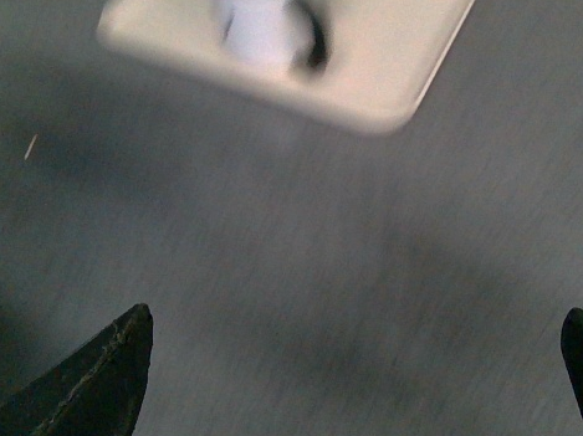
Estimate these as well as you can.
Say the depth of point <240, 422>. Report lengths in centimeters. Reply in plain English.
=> I'd estimate 26.5 cm.
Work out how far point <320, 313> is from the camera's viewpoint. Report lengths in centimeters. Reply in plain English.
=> About 29.5 cm.
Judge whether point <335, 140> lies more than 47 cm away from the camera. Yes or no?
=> No.
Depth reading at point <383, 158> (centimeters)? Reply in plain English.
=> Point <383, 158> sits about 35.5 cm away.
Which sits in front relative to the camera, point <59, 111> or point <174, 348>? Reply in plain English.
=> Point <174, 348> is the nearer one.
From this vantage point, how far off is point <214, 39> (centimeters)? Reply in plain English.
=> It's about 44.4 cm away.
